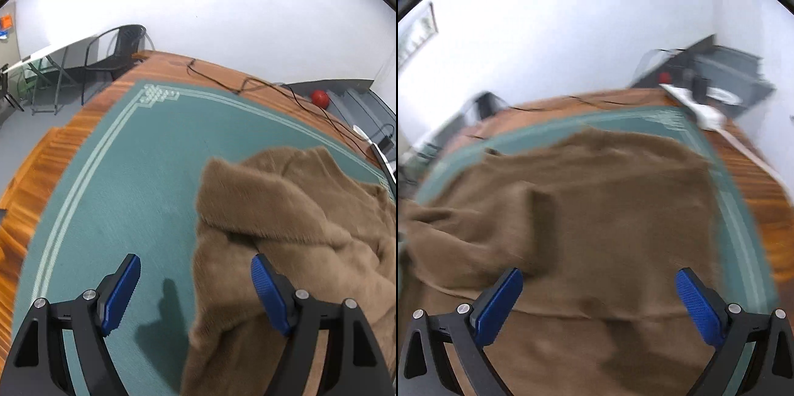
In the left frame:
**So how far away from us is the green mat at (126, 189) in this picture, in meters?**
about 0.19 m

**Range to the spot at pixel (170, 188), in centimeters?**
about 20 cm

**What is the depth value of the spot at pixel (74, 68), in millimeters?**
about 1344 mm

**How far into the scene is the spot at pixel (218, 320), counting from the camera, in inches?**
about 4 in

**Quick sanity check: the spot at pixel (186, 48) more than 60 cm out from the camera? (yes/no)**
yes

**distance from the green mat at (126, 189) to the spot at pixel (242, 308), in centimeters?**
about 16 cm

